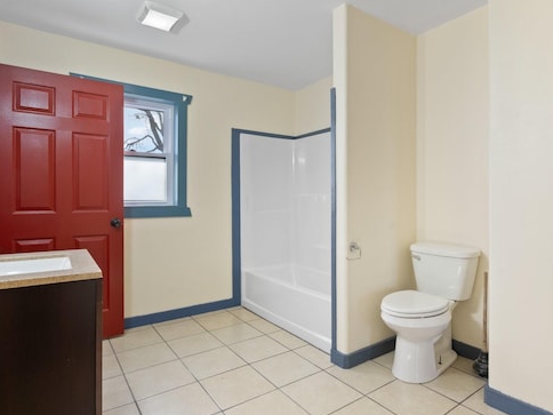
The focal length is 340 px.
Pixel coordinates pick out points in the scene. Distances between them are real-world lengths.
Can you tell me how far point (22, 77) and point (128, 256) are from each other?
4.82 feet

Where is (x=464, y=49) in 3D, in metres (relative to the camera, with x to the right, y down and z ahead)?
(1.26, -1.05, 2.22)

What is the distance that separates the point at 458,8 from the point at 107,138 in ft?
8.60

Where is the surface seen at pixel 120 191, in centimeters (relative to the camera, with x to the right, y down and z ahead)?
(-121, -12, 271)

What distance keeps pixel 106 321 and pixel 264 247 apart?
5.20 feet

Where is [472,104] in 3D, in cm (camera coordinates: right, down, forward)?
(129, -68, 219)

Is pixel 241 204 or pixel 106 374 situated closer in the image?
pixel 106 374

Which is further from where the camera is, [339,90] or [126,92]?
[126,92]

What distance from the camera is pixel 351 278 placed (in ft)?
7.15

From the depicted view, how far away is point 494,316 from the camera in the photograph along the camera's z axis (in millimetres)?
1691

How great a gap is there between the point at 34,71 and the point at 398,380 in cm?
310

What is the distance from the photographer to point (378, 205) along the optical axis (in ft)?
7.59

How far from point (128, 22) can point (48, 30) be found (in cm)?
64

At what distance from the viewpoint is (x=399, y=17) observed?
7.43 ft

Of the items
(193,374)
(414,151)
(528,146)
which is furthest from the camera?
(414,151)

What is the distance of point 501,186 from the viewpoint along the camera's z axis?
1.65 metres

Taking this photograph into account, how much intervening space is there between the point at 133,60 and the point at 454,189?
2733 mm

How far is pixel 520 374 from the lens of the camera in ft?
5.22

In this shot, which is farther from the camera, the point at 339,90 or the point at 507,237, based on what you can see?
the point at 339,90

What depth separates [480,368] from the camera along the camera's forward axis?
2.00 m

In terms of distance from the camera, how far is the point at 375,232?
2.30 meters

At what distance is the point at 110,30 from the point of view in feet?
8.26

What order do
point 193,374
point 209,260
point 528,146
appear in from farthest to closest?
1. point 209,260
2. point 193,374
3. point 528,146
